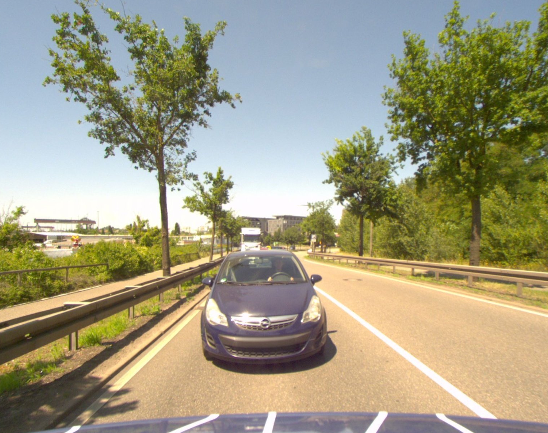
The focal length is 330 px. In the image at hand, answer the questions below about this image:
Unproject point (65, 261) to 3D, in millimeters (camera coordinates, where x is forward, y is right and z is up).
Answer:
(14072, -9053, -1985)

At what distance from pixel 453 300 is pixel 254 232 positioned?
34.0 meters

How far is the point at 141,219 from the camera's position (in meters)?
27.8

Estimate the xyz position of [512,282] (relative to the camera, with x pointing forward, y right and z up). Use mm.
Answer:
(8261, 6093, -1695)

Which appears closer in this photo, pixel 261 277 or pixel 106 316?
pixel 106 316

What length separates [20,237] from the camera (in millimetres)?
16308

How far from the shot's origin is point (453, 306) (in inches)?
320

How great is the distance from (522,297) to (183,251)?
26.9 m

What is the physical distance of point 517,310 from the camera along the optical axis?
7.32 m

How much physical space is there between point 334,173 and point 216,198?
8.65m

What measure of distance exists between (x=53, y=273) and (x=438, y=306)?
10879mm

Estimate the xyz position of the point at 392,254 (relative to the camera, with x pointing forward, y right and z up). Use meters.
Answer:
(30.48, 11.09, -3.63)

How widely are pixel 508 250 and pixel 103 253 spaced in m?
22.5

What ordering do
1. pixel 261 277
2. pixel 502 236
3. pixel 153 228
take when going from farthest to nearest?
pixel 153 228 > pixel 502 236 > pixel 261 277

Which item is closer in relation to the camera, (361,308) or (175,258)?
(361,308)

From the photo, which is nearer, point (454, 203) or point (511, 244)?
point (511, 244)

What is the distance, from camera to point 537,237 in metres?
16.3

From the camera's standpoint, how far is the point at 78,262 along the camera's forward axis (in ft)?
43.0

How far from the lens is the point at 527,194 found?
24738 mm

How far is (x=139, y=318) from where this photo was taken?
6.78 metres

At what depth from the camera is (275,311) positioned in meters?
4.04

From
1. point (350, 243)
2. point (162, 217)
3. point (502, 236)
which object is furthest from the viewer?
point (350, 243)

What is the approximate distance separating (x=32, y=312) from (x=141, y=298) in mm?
4031
